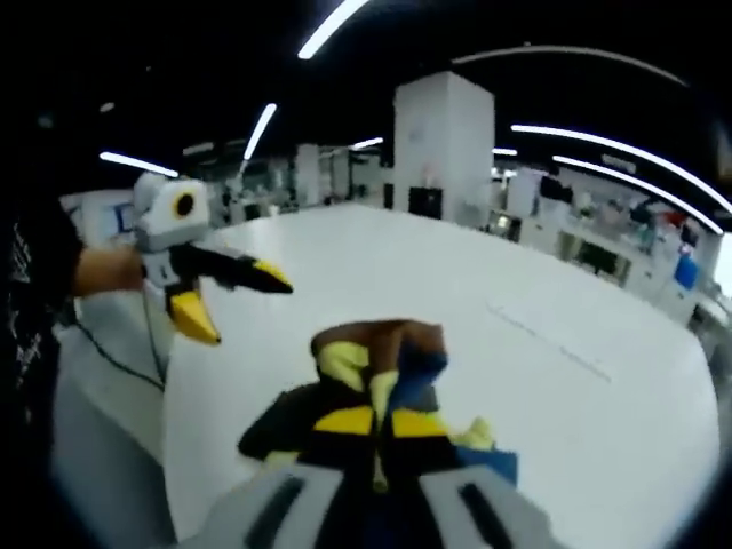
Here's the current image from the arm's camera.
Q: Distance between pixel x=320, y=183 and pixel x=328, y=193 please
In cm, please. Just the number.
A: 34.7
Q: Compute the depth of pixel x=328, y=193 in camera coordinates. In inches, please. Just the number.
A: 221.8
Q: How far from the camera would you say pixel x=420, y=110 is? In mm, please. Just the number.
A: 2309
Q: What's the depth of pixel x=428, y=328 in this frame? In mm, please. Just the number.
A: 142
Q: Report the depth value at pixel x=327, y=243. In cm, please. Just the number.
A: 83.6
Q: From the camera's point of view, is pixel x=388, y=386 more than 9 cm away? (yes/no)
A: yes
